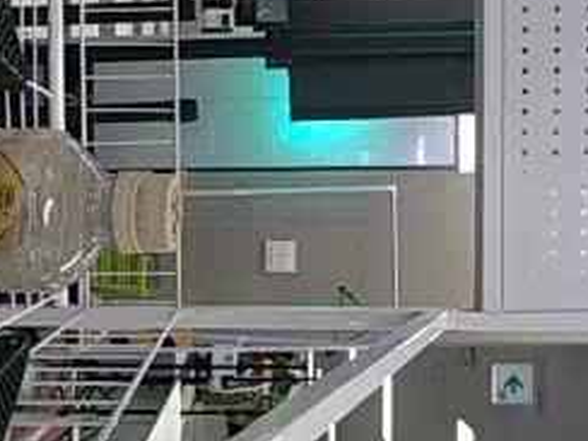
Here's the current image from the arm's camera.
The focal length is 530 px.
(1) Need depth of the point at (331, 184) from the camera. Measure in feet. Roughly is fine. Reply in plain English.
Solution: Looks like 7 feet.
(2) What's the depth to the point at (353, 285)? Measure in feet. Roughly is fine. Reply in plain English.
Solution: The depth is 7 feet.
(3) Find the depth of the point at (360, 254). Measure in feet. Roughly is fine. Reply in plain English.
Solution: Maybe 7 feet.
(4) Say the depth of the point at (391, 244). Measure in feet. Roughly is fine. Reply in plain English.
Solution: 7 feet from the camera.
